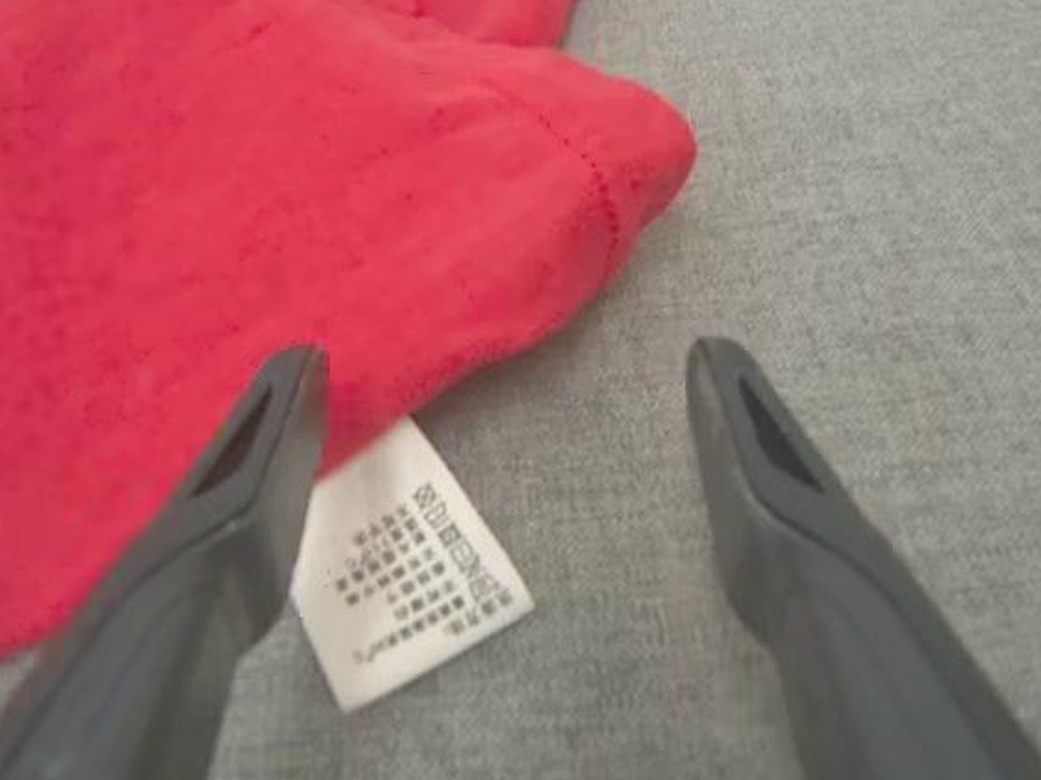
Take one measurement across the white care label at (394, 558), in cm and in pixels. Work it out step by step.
Actual size ≈ 2.6 cm
Endpoints: (299, 616), (477, 509)
Apparent size = √((477 - 299)² + (616 - 509)²) = 208 px
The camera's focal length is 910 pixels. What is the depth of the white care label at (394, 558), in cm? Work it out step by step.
Distance = focal length · actual size / apparent size = 910 · 2.6 / 208 = 11.4 cm
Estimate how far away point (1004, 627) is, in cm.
10.4
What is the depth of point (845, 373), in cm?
12.9
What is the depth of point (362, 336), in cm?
13.0
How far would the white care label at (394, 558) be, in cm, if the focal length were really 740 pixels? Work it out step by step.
Distance = focal length · actual size / apparent size = 740 · 2.6 / 208 = 9.2 cm
